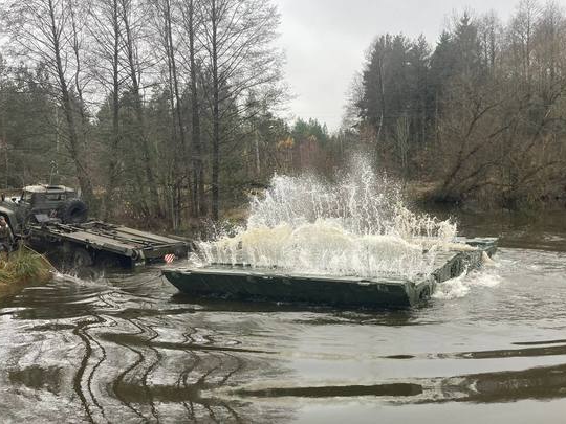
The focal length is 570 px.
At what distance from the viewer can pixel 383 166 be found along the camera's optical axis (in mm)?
41760

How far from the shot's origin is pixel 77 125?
881 inches

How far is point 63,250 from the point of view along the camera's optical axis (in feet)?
47.5

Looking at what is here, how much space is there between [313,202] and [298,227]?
1652cm

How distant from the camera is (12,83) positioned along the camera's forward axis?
21527 mm

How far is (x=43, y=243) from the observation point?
15037mm

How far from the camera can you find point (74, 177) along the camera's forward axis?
2259 centimetres

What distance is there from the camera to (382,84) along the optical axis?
54.2m

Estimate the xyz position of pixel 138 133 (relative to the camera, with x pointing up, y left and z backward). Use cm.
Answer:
(301, 551, -2214)

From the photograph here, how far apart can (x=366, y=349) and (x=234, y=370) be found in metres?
1.68

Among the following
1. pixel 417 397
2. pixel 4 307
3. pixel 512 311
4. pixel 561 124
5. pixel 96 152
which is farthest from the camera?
pixel 561 124

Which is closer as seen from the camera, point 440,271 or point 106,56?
point 440,271

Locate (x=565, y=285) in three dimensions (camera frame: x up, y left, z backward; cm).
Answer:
(-130, -501, -1002)

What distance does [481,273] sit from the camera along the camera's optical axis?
11.2 m

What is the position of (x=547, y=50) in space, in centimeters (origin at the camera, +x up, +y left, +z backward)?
(962, -1577, -3371)

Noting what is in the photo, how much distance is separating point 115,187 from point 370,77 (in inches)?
1542

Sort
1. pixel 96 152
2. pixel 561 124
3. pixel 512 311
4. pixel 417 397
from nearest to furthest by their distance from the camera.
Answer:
pixel 417 397 → pixel 512 311 → pixel 96 152 → pixel 561 124

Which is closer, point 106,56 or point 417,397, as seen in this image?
point 417,397

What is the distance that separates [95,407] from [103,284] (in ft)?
22.8

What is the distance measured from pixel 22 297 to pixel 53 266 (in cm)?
370

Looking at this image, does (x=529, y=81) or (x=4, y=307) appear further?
(x=529, y=81)

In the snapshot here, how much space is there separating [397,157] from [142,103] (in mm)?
24574

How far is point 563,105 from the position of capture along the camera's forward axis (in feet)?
106
